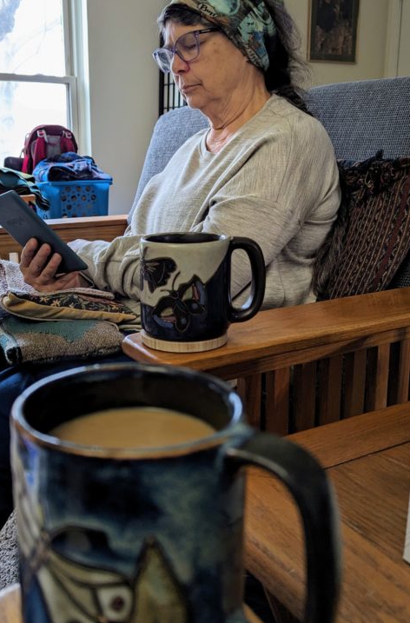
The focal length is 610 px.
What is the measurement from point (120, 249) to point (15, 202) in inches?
8.2

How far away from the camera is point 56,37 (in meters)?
3.17

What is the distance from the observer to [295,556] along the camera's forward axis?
0.47m

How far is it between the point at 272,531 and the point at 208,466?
28 centimetres

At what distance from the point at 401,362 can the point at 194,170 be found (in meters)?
0.57

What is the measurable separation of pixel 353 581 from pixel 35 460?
0.97 feet

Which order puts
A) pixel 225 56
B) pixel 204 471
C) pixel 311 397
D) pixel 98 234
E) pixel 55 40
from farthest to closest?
pixel 55 40, pixel 98 234, pixel 225 56, pixel 311 397, pixel 204 471

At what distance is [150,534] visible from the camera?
251 mm

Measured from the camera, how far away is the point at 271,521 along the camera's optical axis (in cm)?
52

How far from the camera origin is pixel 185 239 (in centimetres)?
68

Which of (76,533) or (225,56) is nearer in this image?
(76,533)

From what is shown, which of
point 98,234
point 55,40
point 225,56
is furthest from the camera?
point 55,40

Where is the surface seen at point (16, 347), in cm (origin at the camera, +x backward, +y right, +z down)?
(-87, -27, 5)

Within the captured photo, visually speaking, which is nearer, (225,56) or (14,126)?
(225,56)

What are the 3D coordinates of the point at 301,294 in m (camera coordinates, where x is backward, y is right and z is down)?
(-1.13, 0.18, -0.03)

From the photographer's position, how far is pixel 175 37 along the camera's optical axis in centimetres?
112

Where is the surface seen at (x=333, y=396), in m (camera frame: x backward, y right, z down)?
(-0.88, 0.18, 0.12)

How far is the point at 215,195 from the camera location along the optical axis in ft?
3.29

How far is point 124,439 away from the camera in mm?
314

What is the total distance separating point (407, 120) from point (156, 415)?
3.37ft

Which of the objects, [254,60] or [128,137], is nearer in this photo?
[254,60]

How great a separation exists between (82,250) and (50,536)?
3.25 feet

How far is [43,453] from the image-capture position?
0.82 ft
